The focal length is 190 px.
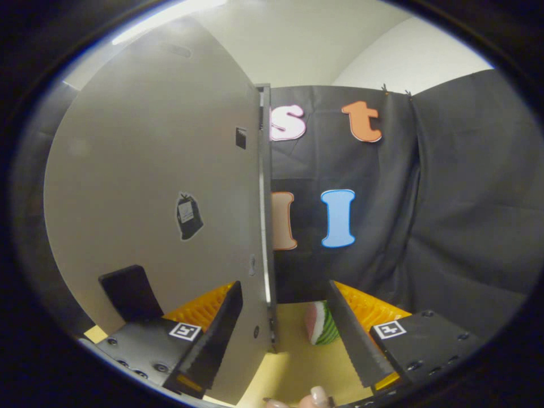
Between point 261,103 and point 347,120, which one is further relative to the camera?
point 347,120

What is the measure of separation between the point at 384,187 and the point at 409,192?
13.0 cm

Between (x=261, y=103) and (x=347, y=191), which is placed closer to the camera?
(x=261, y=103)

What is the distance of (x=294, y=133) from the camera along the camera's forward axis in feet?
2.35

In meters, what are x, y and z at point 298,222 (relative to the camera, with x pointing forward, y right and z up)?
(0.779, 0.111, -0.092)

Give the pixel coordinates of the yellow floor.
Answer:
(293, 369)

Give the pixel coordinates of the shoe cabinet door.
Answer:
[149, 187]

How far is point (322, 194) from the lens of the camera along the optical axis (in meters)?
0.74

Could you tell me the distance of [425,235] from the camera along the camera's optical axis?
570mm

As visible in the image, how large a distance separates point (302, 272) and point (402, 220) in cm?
53.2

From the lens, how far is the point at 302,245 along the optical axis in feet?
2.59

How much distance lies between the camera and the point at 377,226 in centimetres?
68.9

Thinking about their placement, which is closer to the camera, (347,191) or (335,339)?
(335,339)

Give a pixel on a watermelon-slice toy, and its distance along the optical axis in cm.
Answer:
(322, 324), 49.5 cm

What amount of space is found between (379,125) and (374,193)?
1.146ft

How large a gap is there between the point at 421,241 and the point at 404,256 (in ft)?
0.47

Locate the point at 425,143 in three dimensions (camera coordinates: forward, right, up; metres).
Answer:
(0.548, 0.642, 0.310)

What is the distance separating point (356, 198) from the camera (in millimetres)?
712

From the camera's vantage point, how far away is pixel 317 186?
2.426 feet

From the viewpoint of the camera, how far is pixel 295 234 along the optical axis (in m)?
0.79

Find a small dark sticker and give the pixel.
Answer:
(188, 216)

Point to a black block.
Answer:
[130, 292]
